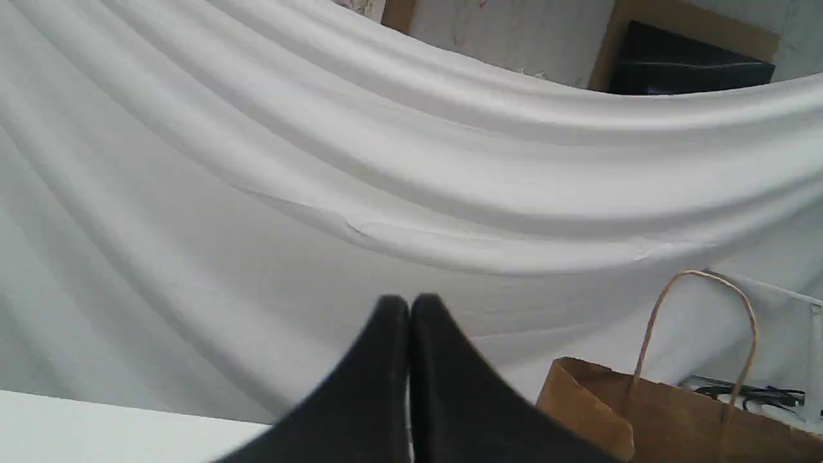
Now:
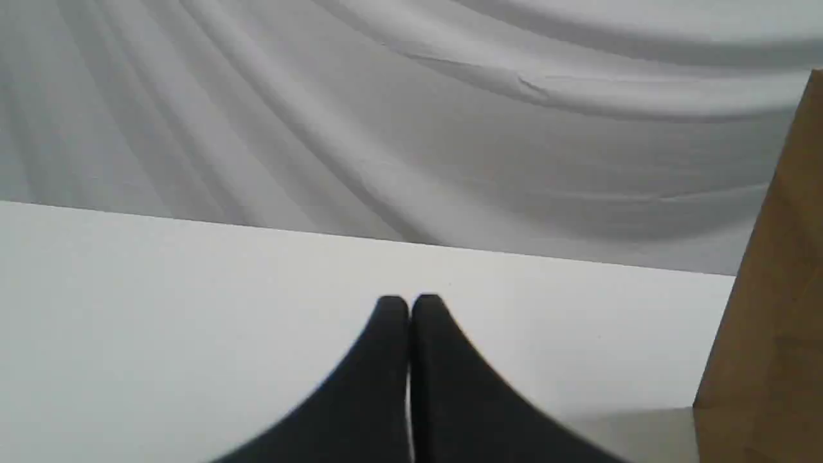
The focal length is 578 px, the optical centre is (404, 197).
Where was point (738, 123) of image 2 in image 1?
[532, 279]
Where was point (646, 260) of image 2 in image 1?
hidden
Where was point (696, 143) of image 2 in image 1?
[498, 293]
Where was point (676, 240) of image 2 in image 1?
hidden
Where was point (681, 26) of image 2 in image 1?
[489, 194]
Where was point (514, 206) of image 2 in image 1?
[332, 341]
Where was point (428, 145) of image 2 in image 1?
[250, 276]
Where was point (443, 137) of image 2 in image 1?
[267, 270]
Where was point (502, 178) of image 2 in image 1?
[323, 313]
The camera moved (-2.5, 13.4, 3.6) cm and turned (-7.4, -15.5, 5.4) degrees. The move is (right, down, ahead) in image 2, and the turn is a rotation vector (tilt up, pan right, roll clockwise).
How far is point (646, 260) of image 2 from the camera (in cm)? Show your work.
Match in image 1: hidden, so can't triangulate
Depth ≈ 143.0 cm
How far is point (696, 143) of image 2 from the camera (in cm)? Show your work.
Match in image 1: (498, 293)
Lens distortion: small
Corrected for the turn = (498, 293) rotated by (7.4, 15.5, -5.4) degrees = (674, 204)
Disparity in y = 204 − 143 = 61 px
Pixels from centre = 204 − 197 = 7 px
Depth = (focal length × move down − pixels from centre × move ahead) / disparity = (578 × 13.4 − 7 × 3.6) / 61 = (7745.2 − 25.2) / 61 = 7720 / 61 = 126.6 cm
